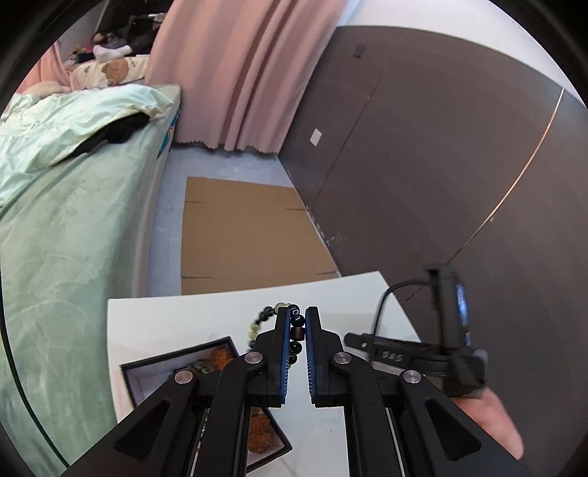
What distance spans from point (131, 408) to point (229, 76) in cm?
148.9

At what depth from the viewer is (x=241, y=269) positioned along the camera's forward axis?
33.94 inches

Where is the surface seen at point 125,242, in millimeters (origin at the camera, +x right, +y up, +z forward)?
(-293, 21, 310)

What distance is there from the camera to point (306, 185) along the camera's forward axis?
130.3cm

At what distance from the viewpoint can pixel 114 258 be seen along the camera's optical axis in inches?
9.89

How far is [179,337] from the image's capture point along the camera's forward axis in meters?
0.21

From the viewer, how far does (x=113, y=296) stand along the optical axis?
8.85 inches

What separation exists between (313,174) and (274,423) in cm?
125.0

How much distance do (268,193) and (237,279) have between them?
63.8 centimetres

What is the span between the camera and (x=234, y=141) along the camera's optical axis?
4.454 ft

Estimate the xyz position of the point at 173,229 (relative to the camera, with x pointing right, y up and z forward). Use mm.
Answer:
(-519, 110, 855)

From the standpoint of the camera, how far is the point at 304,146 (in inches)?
51.97

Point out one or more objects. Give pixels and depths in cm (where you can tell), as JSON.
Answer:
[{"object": "white desk", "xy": [154, 323], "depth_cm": 20.8}, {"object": "pale green duvet", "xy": [66, 206]}, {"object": "beaded bracelet", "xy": [270, 323]}, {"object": "flattened cardboard sheet", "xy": [250, 235], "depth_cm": 100.3}, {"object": "open black jewelry box", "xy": [140, 382], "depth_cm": 14.8}]

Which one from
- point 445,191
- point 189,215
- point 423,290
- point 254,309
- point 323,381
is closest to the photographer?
point 323,381

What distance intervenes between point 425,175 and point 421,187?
0.04 m

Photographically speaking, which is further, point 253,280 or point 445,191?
point 253,280

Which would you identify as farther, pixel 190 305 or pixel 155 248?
pixel 155 248

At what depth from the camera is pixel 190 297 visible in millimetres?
248
